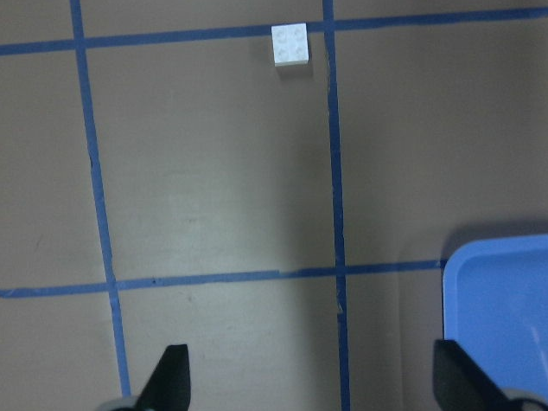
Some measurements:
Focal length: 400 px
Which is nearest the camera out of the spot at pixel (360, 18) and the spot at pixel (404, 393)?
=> spot at pixel (360, 18)
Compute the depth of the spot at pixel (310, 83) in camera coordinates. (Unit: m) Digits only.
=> 0.39
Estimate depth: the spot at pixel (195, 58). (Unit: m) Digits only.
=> 0.39
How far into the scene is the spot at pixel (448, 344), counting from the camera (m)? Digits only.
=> 0.14
